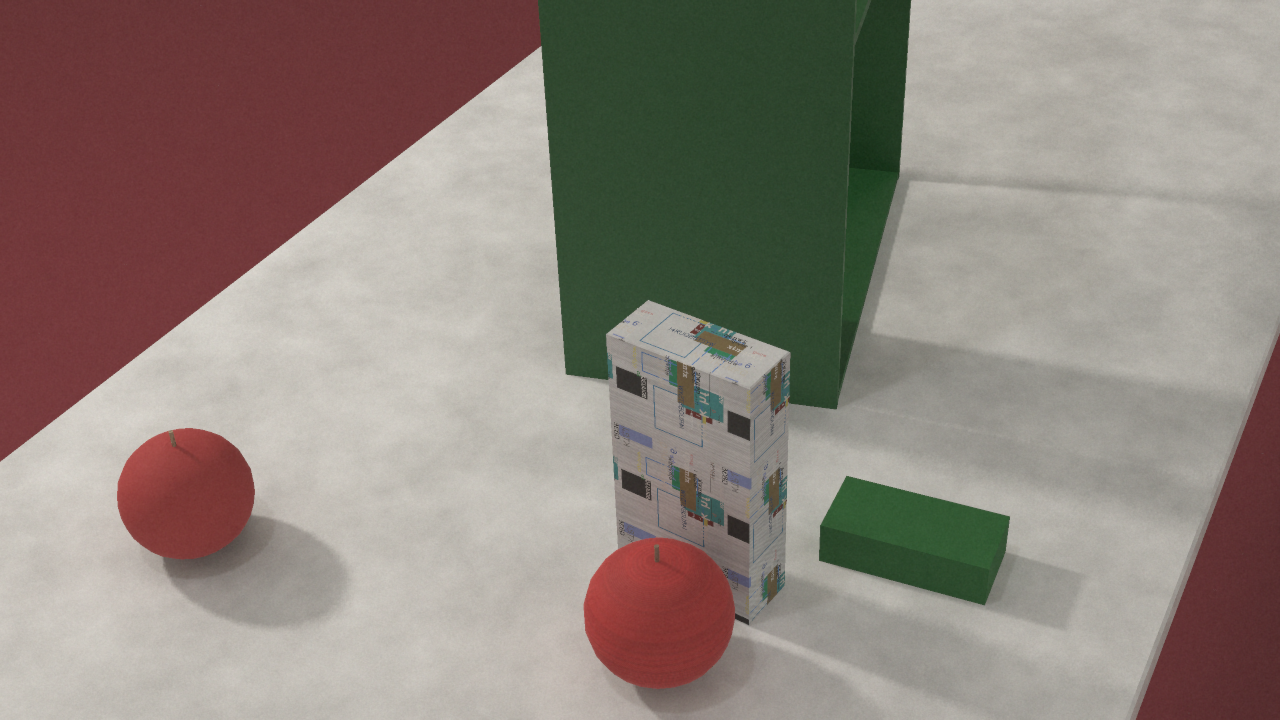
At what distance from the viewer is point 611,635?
0.83m

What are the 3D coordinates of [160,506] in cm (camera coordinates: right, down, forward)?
(-26.7, 8.1, 91.2)

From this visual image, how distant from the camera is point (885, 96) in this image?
4.099 feet

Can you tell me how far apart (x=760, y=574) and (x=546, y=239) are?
0.42 meters

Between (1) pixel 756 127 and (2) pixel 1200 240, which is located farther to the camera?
(2) pixel 1200 240

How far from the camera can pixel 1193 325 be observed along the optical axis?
3.653ft

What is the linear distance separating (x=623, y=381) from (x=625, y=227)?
0.596ft

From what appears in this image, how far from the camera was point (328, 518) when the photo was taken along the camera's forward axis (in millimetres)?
981

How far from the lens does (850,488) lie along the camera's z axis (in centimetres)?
94.6

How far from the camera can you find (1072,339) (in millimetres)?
1105

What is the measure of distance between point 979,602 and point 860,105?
0.48 m

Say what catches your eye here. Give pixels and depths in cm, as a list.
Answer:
- box [702, 445]: 84.4 cm

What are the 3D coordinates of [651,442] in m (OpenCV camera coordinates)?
(0.006, 0.044, 0.867)

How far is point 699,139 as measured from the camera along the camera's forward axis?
96.2 centimetres

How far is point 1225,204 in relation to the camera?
1.24 m

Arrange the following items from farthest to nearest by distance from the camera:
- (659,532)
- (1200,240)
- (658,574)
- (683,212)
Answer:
(1200,240), (683,212), (659,532), (658,574)

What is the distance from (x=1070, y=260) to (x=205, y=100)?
83.48 inches

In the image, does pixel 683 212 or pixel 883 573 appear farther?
pixel 683 212
